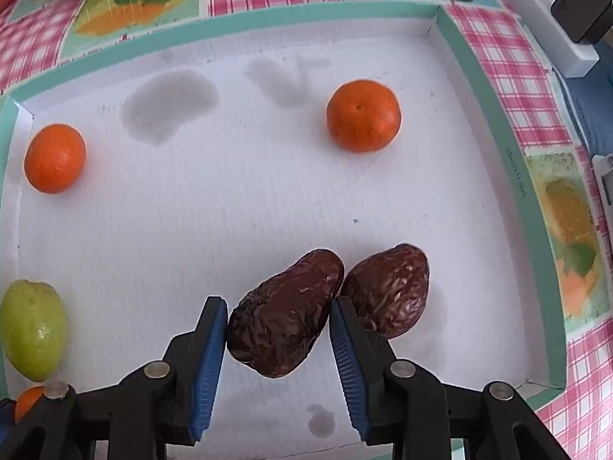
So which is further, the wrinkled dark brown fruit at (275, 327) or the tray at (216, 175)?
The tray
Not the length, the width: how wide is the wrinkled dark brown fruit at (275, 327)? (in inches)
1.1 in
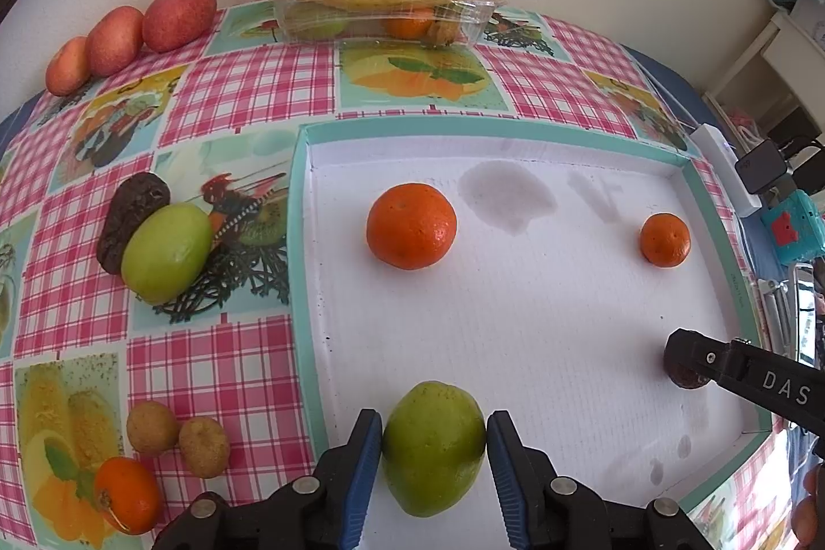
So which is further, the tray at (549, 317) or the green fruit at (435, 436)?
The tray
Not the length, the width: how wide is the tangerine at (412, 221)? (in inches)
1.5 in
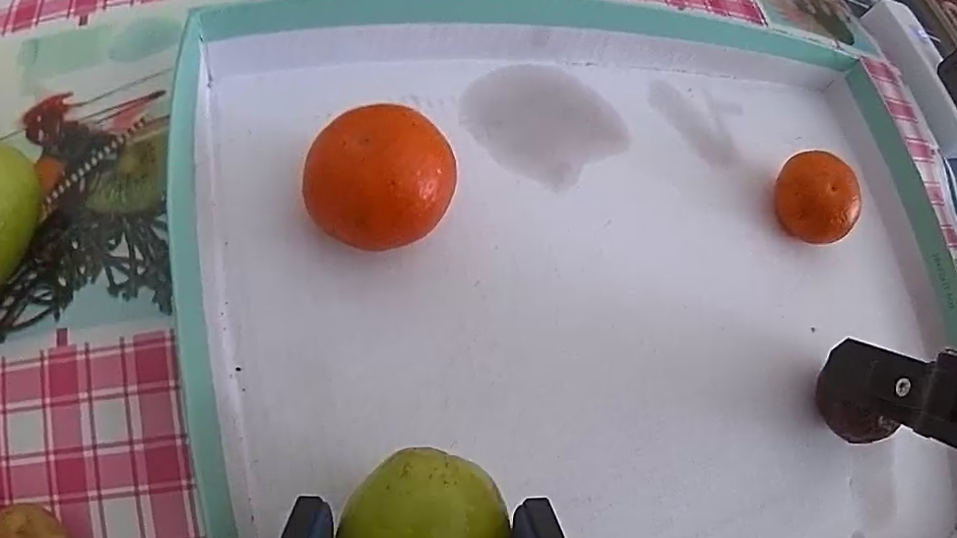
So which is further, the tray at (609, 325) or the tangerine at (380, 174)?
The tray
